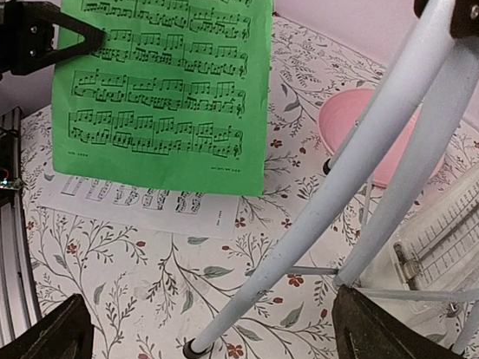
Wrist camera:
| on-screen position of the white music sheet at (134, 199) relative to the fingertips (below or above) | Above. |
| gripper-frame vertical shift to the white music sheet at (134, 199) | Down by 5 inches. |
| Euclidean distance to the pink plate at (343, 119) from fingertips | 16 inches. |
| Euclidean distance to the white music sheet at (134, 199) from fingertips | 12 inches. |
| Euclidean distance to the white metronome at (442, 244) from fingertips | 7 inches. |
